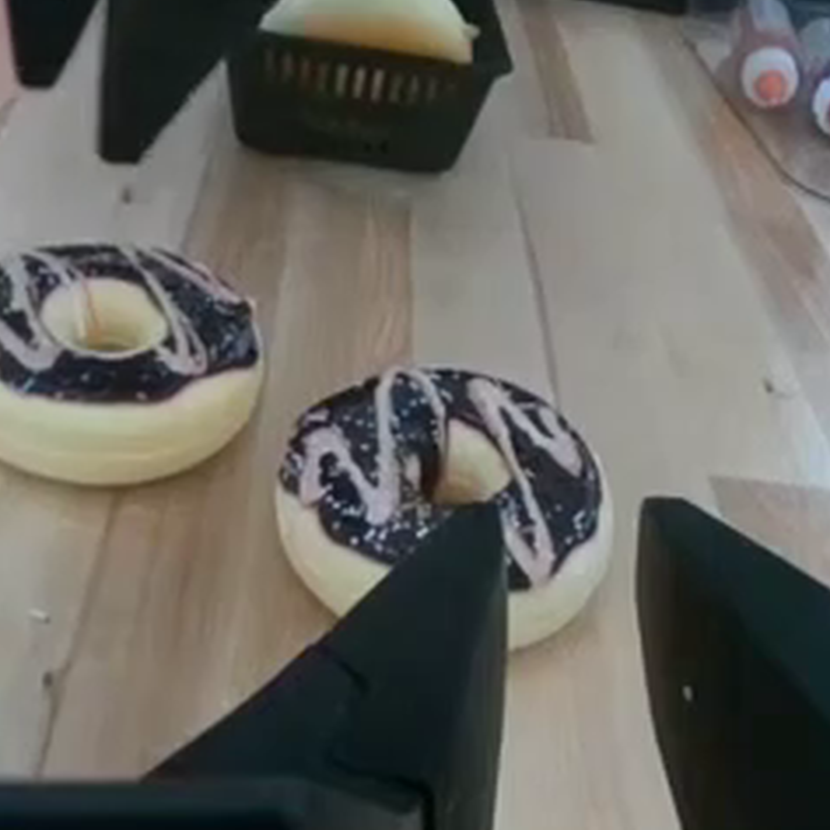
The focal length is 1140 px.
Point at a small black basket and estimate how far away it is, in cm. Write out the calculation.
Position in the image: (337, 103)
Edge pixels: (250, 146), (502, 32)
Span in the image = √((502 - 250)² + (146 - 32)²) = 277 px
Physical span ≈ 11.2 cm
Distance from the camera = focal length × physical span / span in the image = 1140 × 11.2 / 277 = 46.1 cm
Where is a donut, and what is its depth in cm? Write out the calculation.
Position in the image: (422, 443)
Edge pixels: (283, 467), (609, 531)
Span in the image = √((609 - 283)² + (531 - 467)²) = 332 px
Physical span ≈ 7.9 cm
Distance from the camera = focal length × physical span / span in the image = 1140 × 7.9 / 332 = 27.1 cm
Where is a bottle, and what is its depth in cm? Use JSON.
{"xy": [828, 40], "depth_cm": 53.5}
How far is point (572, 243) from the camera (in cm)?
44.4
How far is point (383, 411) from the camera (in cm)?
28.7
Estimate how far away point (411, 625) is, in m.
0.077
